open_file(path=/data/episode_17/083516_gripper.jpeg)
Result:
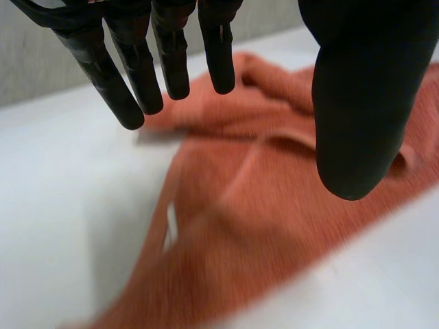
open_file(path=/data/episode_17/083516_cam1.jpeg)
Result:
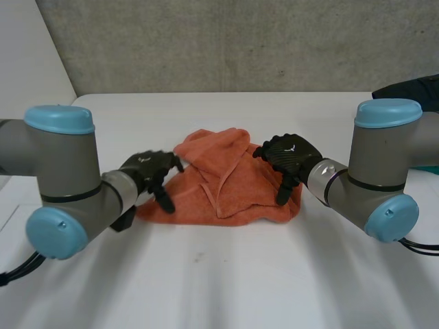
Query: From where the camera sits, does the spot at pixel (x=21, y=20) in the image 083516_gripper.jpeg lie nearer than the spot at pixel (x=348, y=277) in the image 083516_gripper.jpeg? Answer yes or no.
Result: no
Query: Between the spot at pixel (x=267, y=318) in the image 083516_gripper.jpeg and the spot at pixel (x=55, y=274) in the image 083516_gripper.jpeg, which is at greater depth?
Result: the spot at pixel (x=55, y=274) in the image 083516_gripper.jpeg
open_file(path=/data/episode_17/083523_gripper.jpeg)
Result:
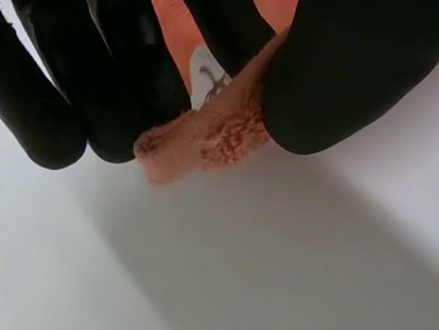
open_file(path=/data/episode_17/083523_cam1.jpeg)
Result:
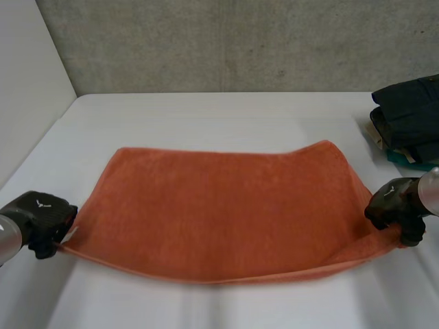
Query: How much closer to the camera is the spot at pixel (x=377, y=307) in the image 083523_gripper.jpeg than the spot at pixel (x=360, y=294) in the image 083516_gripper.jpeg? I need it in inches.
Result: 1.2 inches
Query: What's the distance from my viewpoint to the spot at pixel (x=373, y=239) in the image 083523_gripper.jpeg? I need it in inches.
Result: 7.5 inches
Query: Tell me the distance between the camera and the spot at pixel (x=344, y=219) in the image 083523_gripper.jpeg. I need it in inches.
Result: 7.7 inches
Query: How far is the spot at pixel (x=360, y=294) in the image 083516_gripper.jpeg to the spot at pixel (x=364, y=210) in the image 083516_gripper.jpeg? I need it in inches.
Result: 3.3 inches
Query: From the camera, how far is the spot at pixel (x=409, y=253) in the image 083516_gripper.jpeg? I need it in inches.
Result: 9.1 inches
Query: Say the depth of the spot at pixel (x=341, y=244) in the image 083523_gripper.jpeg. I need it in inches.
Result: 7.6 inches
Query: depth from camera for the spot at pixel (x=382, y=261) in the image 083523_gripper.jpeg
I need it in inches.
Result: 7.3 inches
